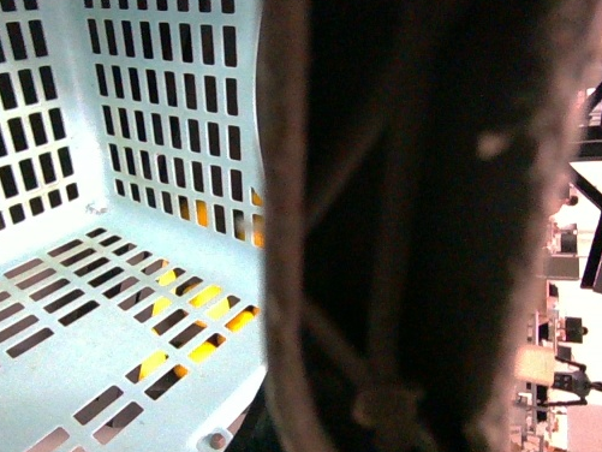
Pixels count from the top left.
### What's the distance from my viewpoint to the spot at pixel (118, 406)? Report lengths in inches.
8.6

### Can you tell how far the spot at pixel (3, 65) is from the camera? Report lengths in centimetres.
26.4

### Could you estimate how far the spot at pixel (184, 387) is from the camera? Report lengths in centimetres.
23.0

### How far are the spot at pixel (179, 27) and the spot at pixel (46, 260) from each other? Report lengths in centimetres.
16.9

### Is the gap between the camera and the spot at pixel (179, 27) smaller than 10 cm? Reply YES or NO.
NO.

